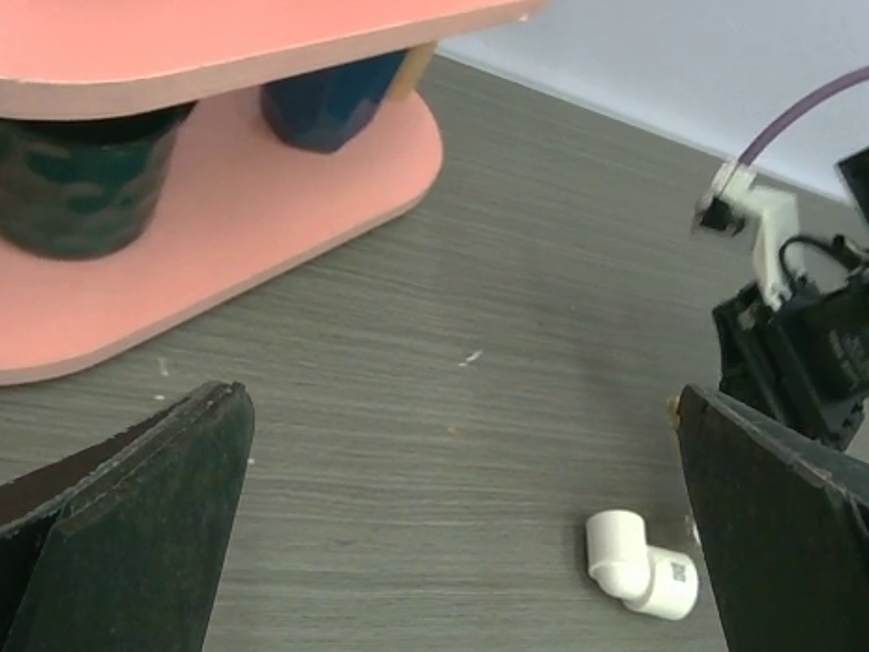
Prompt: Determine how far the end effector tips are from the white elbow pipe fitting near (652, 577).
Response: 30.1 cm.

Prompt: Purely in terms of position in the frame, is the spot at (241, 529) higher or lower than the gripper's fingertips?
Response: Lower.

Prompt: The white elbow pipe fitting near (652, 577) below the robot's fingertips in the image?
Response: Yes.

